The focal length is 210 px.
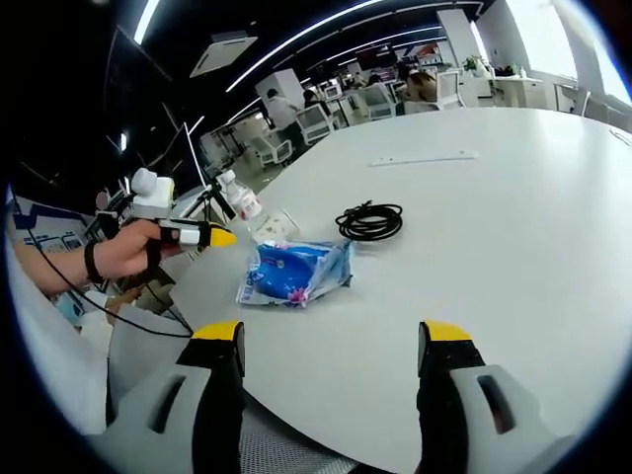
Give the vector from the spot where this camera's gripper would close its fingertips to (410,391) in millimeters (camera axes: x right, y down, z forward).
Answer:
(68, 96, 14)

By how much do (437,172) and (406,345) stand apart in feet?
1.194

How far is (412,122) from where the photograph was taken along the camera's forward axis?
752 mm

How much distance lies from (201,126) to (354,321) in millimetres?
5688

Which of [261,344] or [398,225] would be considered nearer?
[261,344]

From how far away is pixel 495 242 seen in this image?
0.214 m

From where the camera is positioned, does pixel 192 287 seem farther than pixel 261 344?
Yes

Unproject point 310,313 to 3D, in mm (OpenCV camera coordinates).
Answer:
(-20, 111, 267)

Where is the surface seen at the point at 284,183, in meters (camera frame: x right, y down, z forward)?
(-0.148, -0.175, 0.740)

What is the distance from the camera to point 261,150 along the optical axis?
3.108 m

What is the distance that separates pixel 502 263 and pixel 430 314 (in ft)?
0.385

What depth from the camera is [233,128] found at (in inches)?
175.01

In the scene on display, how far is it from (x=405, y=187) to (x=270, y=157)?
3104mm

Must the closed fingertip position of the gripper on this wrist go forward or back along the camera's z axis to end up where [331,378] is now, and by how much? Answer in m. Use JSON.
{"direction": "forward", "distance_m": 0.057}

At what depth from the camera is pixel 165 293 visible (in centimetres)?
112.1

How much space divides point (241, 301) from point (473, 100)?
324.4 centimetres

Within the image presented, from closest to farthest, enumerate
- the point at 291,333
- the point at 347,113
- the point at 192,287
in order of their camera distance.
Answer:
the point at 291,333
the point at 192,287
the point at 347,113

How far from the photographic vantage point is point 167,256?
0.280 metres

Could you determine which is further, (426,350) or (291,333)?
(291,333)

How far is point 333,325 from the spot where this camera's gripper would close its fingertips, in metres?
0.127

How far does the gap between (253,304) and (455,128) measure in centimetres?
76.6

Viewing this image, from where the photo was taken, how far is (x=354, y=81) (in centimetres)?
307.9

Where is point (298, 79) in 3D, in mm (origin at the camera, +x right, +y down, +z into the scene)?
(-613, -3472, 3836)

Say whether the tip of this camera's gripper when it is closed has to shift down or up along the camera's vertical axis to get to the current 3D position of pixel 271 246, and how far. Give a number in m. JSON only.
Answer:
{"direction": "up", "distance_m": 0.030}

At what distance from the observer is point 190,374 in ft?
0.169

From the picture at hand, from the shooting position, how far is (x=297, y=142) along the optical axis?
10.477 ft

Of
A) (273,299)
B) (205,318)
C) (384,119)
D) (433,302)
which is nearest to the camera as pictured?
(433,302)
